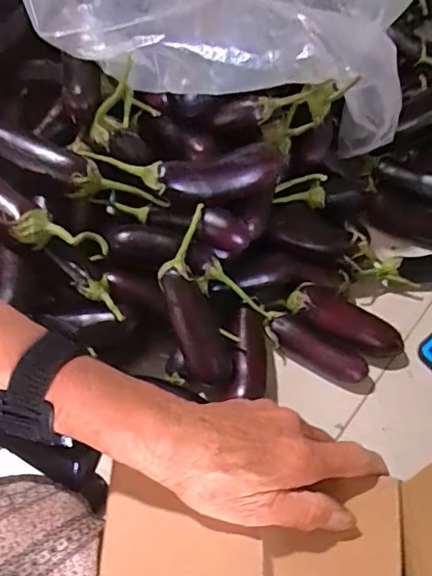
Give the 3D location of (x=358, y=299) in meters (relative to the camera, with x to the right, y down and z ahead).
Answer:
(0.243, 0.028, 0.912)

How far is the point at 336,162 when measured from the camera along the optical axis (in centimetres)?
103.0

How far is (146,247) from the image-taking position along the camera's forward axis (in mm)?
768

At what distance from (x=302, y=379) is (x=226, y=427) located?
555 mm

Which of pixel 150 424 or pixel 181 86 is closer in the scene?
pixel 150 424

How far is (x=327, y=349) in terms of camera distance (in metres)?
0.82

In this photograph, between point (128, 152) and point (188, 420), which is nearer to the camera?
point (188, 420)

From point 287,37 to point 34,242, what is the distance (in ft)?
1.44

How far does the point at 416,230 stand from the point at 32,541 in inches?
37.89

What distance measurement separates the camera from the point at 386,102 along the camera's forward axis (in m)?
0.91

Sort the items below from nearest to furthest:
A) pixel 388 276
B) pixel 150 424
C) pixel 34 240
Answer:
pixel 150 424
pixel 34 240
pixel 388 276

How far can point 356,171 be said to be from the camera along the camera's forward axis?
1053 millimetres

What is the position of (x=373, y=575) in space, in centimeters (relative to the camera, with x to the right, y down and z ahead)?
(9.2, 16.8, 27.9)

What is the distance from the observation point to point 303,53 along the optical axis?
78.7cm

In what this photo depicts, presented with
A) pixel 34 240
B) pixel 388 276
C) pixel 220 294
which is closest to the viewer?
pixel 34 240

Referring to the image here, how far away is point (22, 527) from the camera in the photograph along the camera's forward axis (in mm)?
245

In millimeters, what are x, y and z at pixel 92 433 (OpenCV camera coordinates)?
(-67, 79, 264)

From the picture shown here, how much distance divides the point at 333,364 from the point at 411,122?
1.765ft

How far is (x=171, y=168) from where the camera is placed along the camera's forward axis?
2.517ft

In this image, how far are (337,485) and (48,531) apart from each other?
173 millimetres

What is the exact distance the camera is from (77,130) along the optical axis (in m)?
0.80

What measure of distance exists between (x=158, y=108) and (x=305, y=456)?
0.70 m
